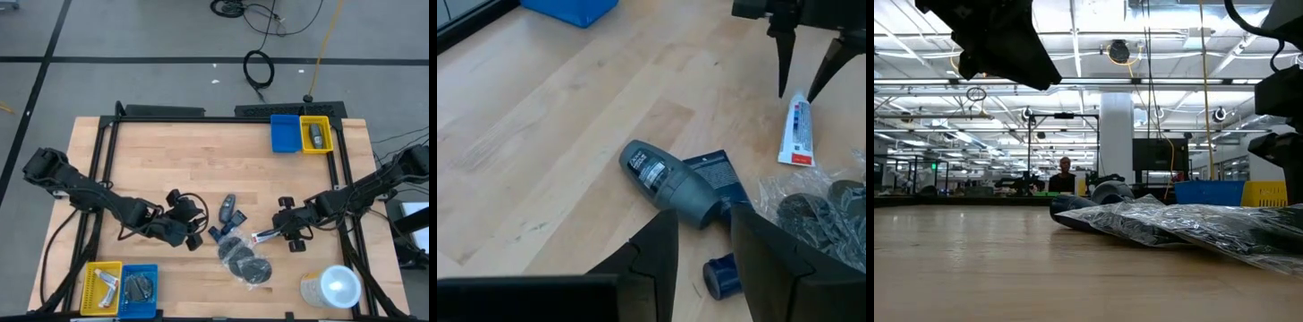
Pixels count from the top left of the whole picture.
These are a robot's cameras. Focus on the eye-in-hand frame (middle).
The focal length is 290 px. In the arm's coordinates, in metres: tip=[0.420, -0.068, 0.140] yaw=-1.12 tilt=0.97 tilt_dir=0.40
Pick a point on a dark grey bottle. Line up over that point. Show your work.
Dark grey bottle: at (673, 182)
Spot straight below the gripper: (675, 295)
Gap right in the image ~ -0.005 m
Gap up in the image ~ 0.076 m
Image right, in the arm's axes = (cos(yaw), sin(yaw)) = (cos(-1.12), sin(-1.12)) = (0.436, -0.900)
Image up, in the arm's axes = (-sin(yaw), cos(yaw)) = (0.900, 0.436)
Move = gap right * image right + gap up * image up = -0.005 * (0.436, -0.900) + 0.076 * (0.900, 0.436) = (0.066, 0.038) m
Target = tip + move = (0.420, -0.068) + (0.066, 0.038) = (0.486, -0.030) m
Length of the move = sqrt(0.066**2 + 0.038**2) = 0.076 m
Lined up to begin with (within 0.02 m)? 0.076 >= 0.02, so no
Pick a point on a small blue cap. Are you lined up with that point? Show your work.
Small blue cap: at (720, 275)
Spot straight below the gripper: (675, 295)
Gap right in the image ~ 0.031 m
Gap up in the image ~ 0.008 m
Image right, in the arm's axes = (cos(yaw), sin(yaw)) = (cos(-1.12), sin(-1.12)) = (0.436, -0.900)
Image up, in the arm's axes = (-sin(yaw), cos(yaw)) = (0.900, 0.436)
Move = gap right * image right + gap up * image up = 0.031 * (0.436, -0.900) + 0.008 * (0.900, 0.436) = (0.021, -0.024) m
Target = tip + move = (0.420, -0.068) + (0.021, -0.024) = (0.441, -0.092) m
Length of the move = sqrt(0.021**2 + (-0.024)**2) = 0.032 m
Lined up (within 0.02 m)? 0.032 >= 0.02, so no
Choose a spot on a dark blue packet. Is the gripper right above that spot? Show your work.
Dark blue packet: at (714, 170)
Spot straight below the gripper: (675, 295)
Gap right in the image ~ 0.036 m
Gap up in the image ~ 0.108 m
Image right, in the arm's axes = (cos(yaw), sin(yaw)) = (cos(-1.12), sin(-1.12)) = (0.436, -0.900)
Image up, in the arm's axes = (-sin(yaw), cos(yaw)) = (0.900, 0.436)
Move = gap right * image right + gap up * image up = 0.036 * (0.436, -0.900) + 0.108 * (0.900, 0.436) = (0.113, 0.015) m
Target = tip + move = (0.420, -0.068) + (0.113, 0.015) = (0.533, -0.053) m
Length of the move = sqrt(0.113**2 + 0.015**2) = 0.114 m
Lined up (within 0.02 m)? 0.114 >= 0.02, so no
